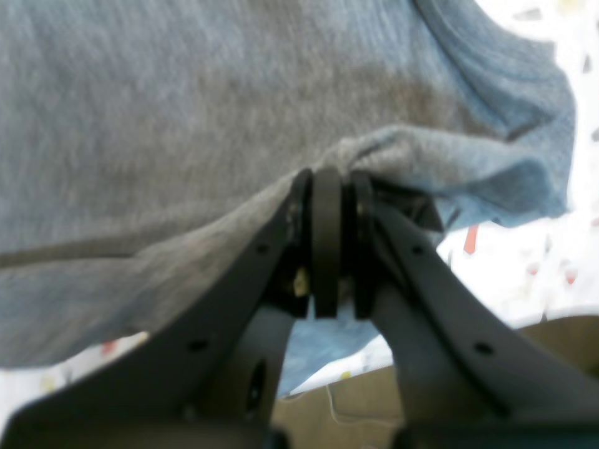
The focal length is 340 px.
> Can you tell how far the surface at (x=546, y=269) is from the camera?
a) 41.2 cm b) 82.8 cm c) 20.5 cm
c) 20.5 cm
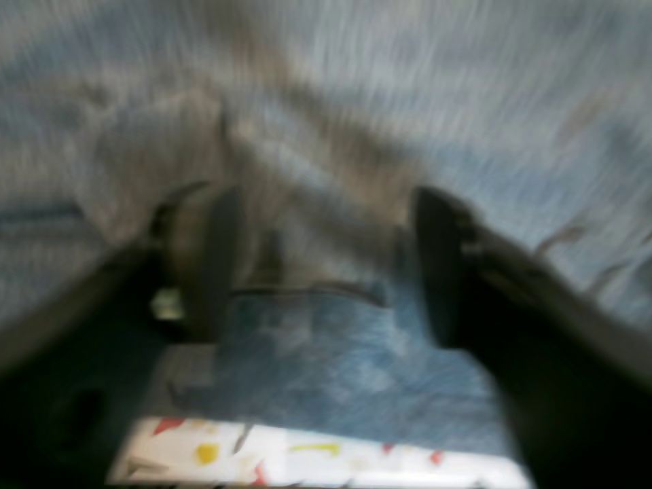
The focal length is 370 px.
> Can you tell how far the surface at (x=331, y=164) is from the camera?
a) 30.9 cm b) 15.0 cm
b) 15.0 cm
